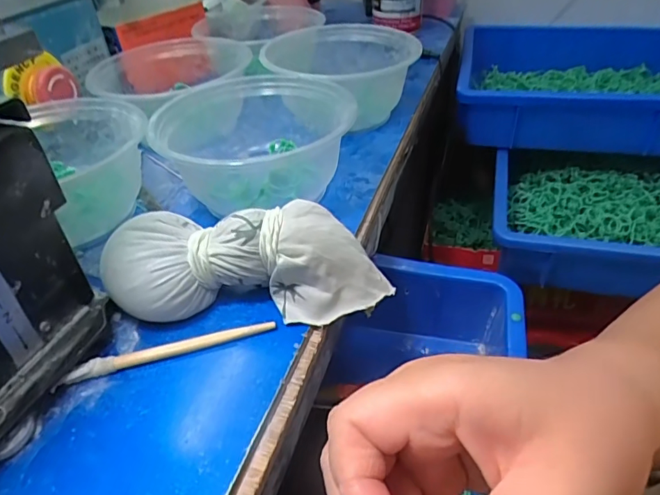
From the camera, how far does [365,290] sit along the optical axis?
10.32 inches

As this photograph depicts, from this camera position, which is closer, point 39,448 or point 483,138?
point 39,448

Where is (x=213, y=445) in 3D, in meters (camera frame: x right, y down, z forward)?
(-0.049, 0.084, 0.205)

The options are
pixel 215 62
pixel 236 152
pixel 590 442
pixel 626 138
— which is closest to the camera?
pixel 590 442

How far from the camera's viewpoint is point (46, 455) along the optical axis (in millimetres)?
206

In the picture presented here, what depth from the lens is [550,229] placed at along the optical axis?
546 mm

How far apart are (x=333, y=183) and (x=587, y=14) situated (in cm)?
59.9

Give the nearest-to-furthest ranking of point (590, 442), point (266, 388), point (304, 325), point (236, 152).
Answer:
point (590, 442), point (266, 388), point (304, 325), point (236, 152)

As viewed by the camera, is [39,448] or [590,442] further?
[39,448]

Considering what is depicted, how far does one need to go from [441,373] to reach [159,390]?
139 mm

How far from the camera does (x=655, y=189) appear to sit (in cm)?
58.4

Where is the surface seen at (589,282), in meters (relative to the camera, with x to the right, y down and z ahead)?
(0.273, 0.037, 0.511)

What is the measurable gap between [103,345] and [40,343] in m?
0.03

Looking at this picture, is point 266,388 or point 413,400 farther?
point 266,388

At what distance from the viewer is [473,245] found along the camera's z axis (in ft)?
2.14

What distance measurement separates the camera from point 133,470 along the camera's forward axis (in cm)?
19.9

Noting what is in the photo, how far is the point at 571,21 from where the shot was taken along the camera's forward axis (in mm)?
725

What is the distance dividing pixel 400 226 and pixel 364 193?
0.50 m

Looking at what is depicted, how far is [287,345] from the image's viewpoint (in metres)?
0.24

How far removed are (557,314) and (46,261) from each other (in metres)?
0.57

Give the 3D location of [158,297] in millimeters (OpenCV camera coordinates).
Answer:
(-85, 25, 241)

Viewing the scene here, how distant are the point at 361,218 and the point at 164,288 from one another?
14.0 centimetres

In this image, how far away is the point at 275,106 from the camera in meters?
0.38
